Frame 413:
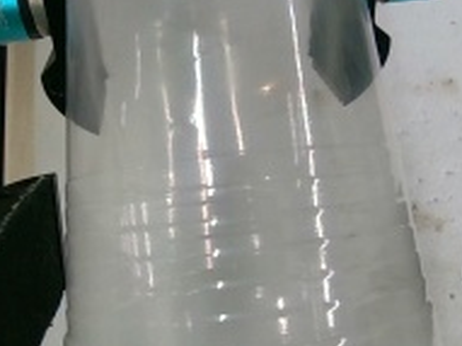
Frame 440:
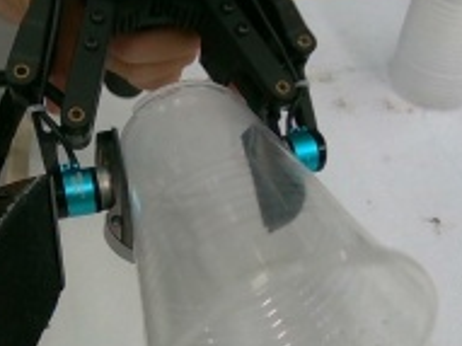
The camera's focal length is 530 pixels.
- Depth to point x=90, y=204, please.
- 160 mm
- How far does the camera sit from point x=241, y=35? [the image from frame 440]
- 189 mm
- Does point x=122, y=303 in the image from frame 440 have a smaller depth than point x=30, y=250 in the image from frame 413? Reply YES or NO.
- NO
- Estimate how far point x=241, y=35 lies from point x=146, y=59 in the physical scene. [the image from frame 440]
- 48 mm
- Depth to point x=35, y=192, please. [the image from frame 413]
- 86 mm
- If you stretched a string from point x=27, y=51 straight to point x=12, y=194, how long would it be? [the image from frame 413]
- 201 mm
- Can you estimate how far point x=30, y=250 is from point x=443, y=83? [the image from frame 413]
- 246 mm
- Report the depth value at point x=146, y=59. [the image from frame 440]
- 218 mm
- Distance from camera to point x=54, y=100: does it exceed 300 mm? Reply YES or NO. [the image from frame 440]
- NO
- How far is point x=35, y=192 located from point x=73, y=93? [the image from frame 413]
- 22 mm
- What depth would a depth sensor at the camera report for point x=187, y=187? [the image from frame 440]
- 126 mm
